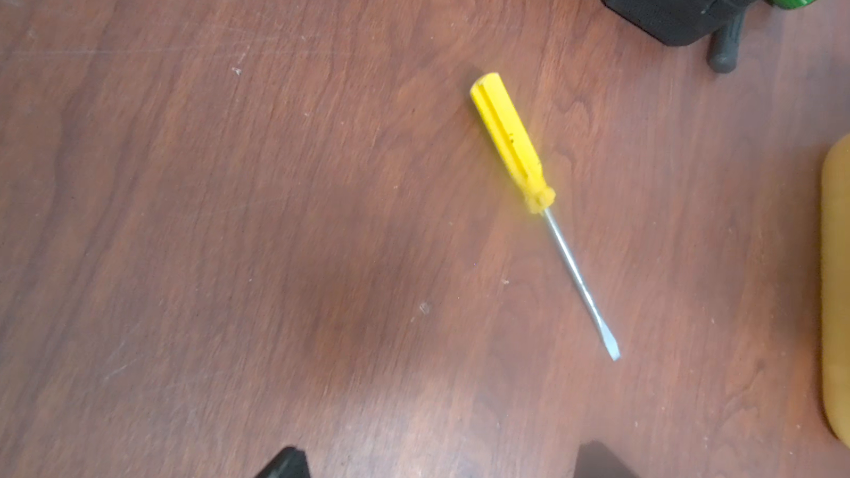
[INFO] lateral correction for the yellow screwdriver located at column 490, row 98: Right
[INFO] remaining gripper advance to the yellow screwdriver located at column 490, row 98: 5 inches
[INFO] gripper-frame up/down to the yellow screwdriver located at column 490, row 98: Up 3 inches
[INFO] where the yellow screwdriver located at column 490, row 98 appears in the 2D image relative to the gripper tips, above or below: Above
